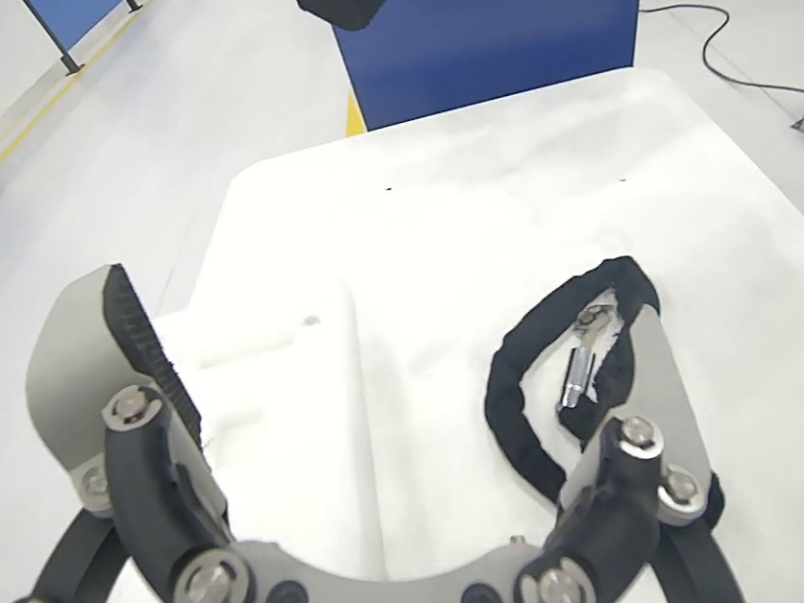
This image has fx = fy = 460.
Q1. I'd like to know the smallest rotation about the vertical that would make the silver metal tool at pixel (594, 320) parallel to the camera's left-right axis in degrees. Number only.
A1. 60

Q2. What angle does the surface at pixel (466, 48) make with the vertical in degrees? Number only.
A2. 2

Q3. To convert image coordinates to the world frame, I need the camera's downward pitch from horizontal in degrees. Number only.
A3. 49

